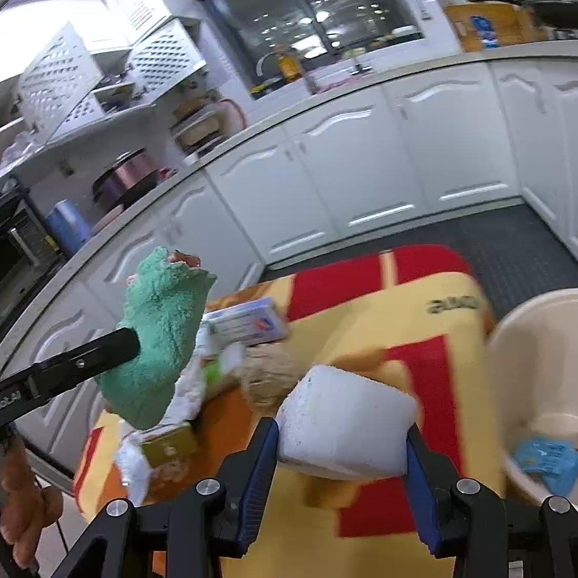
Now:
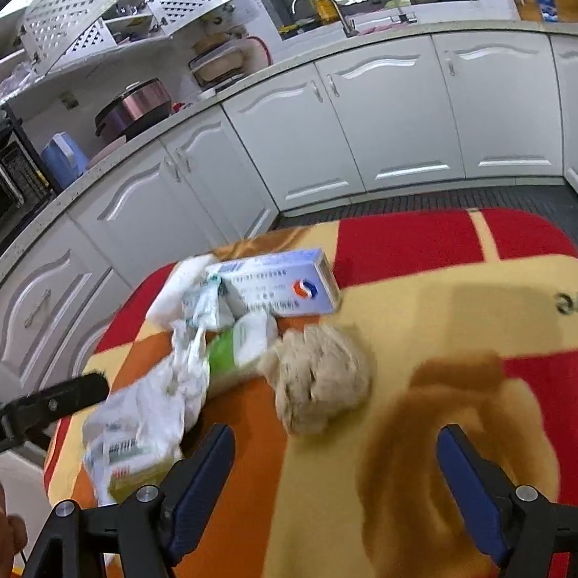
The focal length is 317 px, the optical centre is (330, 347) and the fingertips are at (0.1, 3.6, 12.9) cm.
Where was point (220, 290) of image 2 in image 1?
[210, 330]
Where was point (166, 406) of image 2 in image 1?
[177, 403]
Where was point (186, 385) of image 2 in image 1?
[190, 392]
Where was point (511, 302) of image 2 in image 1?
[397, 312]
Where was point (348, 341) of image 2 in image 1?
[289, 352]
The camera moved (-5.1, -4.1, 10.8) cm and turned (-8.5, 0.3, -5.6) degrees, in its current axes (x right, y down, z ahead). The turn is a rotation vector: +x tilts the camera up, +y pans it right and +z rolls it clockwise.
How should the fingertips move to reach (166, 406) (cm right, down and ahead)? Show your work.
Match in image 1: (177, 403)
Lens distortion: significant, but it mostly cancels in the depth
With the camera's turn undone = (177, 403) rotated by (8.5, -0.3, 5.6) degrees = (174, 340)
Shift in y = 340 − 406 = -66 px
Pixels from centre = 340 − 347 = -7 px
Depth = (focal length × move down − pixels from centre × move ahead) / shift = (317 × (-4.1) − (-7) × 10.8) / (-66) = (-1299.7 − (-75.6)) / (-66) = -1224.1 / (-66) = 18.5 cm
Right of the camera ≈ -10.7 cm
Down from the camera ≈ 3.9 cm
From the fingertips = (right, down, depth) − fingertips = (-10.7, 3.9, 18.5) − (0.1, 3.6, 12.9) = (-10.8, 0.3, 5.6) cm
Is that point where the fingertips would close? no
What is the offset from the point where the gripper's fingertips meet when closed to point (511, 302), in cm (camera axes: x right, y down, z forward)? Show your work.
Match in image 1: (397, 312)
Lens distortion: too large to triangulate
Depth by eye ≈ 18.3 cm
Right of the camera ≈ 11.9 cm
Down from the camera ≈ -3.0 cm
From the fingertips = (right, down, depth) − fingertips = (11.9, -3.0, 18.3) − (0.1, 3.6, 12.9) = (11.8, -6.6, 5.4) cm
Is that point where the fingertips would close? no
